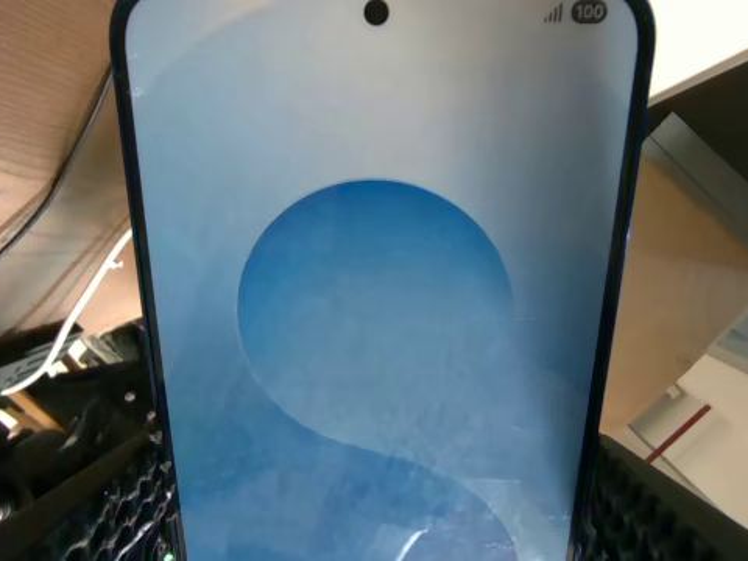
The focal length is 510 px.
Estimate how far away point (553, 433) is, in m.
0.089
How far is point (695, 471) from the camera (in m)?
2.478
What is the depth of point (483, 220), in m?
0.080
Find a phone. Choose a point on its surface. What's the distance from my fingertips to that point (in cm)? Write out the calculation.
Where the fingertips would meet: at (372, 460), depth ≈ 9.5 cm
Phone: at (382, 147), depth ≈ 7.8 cm
Ahead = object depth - fingertip depth = 7.8 - 9.5 = -1.7 cm
Right of the fingertips ≈ 0.2 cm
Down from the fingertips ≈ -5.4 cm
Straight-line distance = sqrt(ahead^2 + right^2 + down^2) = sqrt((-1.7)^2 + 0.2^2 + (-5.4)^2) = 5.7 cm
